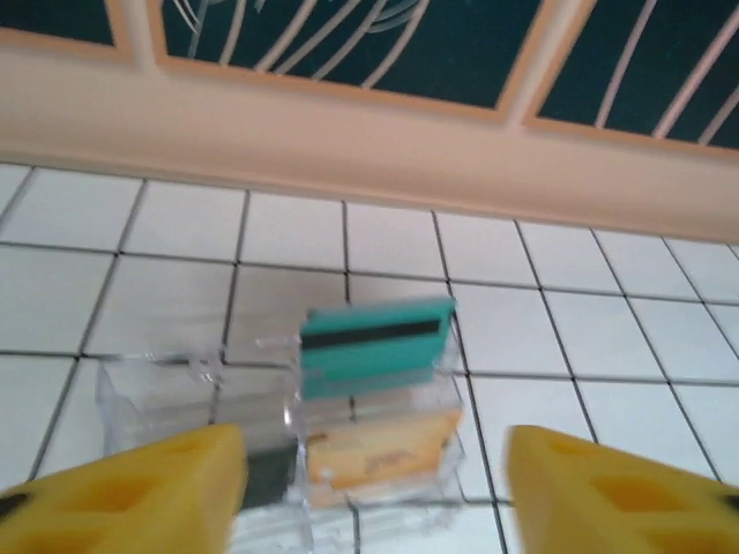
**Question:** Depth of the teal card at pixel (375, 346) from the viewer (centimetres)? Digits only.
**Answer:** 26.4

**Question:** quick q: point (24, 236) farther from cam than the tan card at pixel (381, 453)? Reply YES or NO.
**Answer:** YES

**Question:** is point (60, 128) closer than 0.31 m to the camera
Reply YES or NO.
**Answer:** NO

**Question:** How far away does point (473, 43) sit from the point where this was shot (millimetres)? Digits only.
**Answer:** 398

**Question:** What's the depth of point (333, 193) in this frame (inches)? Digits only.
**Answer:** 19.4

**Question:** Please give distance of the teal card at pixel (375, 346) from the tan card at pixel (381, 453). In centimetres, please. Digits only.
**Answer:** 6.2

